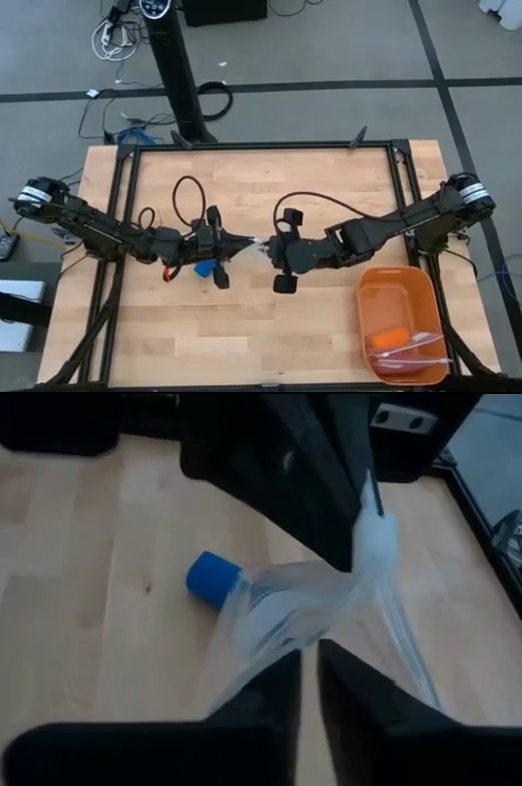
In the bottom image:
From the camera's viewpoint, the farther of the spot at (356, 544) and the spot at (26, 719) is the spot at (26, 719).
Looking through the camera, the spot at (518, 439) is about 109.7 inches away.
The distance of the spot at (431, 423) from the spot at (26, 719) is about 13.2 inches.
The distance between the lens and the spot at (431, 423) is 6.3 inches.
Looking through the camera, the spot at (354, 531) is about 3.6 inches away.
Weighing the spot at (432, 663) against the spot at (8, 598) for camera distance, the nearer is the spot at (8, 598).
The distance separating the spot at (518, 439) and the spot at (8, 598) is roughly 142.3 inches.
